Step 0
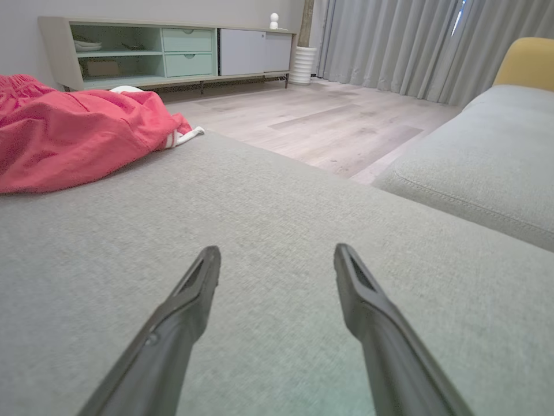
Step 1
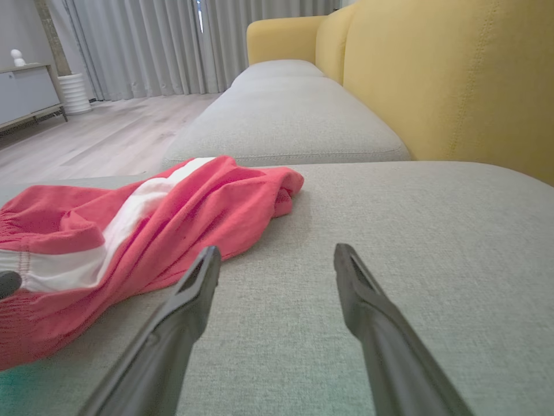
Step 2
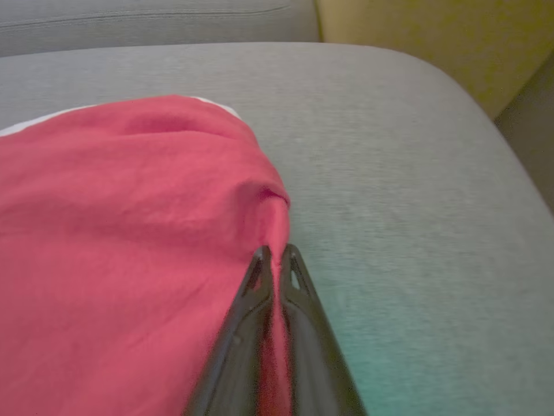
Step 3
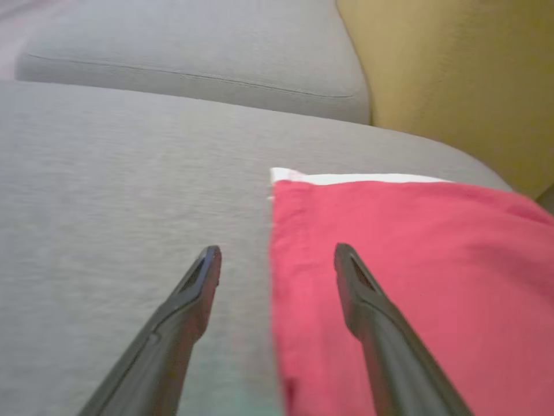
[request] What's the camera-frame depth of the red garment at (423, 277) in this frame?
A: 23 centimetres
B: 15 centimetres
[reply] B
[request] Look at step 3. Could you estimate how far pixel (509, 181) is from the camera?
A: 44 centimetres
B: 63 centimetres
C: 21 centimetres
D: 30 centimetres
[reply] A
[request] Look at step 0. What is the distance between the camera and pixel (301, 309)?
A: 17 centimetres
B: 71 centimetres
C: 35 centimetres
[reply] A
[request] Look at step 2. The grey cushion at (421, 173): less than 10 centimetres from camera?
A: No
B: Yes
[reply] A
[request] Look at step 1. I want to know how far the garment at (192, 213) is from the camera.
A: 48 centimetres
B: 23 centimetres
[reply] B
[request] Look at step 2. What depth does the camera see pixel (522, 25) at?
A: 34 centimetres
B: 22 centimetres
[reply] A
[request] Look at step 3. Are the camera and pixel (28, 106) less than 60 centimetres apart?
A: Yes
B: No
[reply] A
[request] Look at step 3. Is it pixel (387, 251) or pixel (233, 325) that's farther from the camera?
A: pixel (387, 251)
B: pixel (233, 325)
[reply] A
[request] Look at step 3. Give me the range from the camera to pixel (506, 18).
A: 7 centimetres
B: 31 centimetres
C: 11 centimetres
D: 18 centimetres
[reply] B
